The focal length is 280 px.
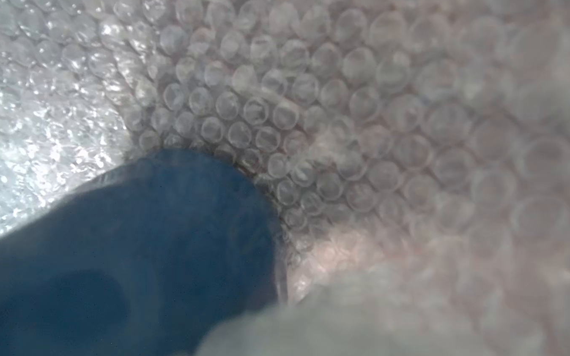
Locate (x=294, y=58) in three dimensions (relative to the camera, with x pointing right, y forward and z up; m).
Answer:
(0.003, 0.095, 0.038)

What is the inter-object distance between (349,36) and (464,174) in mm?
59

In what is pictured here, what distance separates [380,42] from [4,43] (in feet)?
0.476

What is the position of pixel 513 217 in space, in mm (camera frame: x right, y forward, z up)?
(78, 112, -12)

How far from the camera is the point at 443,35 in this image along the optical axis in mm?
90

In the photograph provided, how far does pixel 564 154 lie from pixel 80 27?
17.0 cm

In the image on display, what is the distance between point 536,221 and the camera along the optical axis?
4.42 inches

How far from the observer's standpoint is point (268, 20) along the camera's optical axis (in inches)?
3.57

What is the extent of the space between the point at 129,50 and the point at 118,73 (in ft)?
0.033

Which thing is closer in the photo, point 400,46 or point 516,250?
point 400,46

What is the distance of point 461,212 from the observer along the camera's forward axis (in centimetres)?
11.3

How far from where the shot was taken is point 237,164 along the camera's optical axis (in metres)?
0.112

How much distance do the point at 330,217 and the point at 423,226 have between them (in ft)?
0.111

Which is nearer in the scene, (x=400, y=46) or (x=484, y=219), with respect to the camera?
(x=400, y=46)

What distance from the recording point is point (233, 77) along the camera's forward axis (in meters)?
0.098

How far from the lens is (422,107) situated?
99 millimetres

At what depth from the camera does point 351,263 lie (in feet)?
0.412

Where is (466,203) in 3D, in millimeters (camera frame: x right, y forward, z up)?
(63, 112, -8)

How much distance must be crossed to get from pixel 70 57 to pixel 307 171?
102mm

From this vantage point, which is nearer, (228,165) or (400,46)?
(400,46)

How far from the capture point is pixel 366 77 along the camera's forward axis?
96 millimetres
